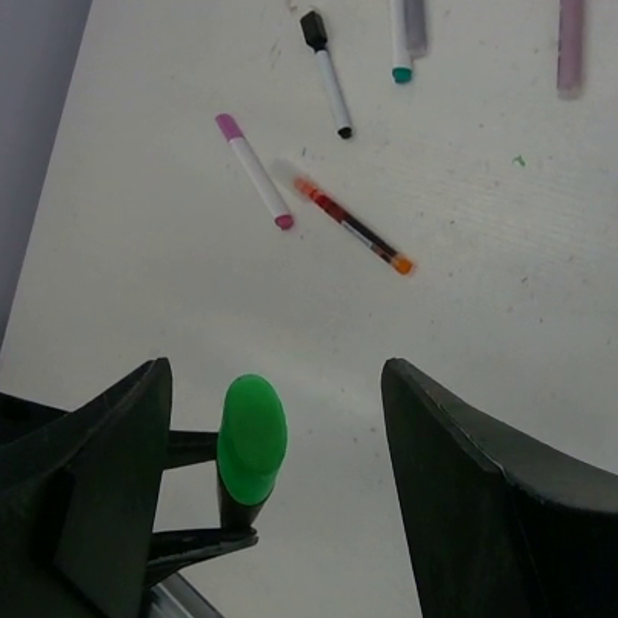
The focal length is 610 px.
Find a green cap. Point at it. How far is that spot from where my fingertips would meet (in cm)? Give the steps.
Where the fingertips would meet: pixel (275, 348), depth: about 14.9 cm
Green cap: pixel (251, 434), depth: about 15.0 cm
Forward = object depth - fingertip depth = 15.0 - 14.9 = 0.1 cm
Right of the fingertips: about -0.6 cm
Down from the fingertips: about 2.1 cm
Distance = sqrt(forward^2 + right^2 + down^2) = sqrt(0.1^2 + (-0.6)^2 + 2.1^2) = 2.2 cm
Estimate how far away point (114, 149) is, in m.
0.602
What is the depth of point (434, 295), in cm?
37.3
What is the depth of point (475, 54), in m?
0.371
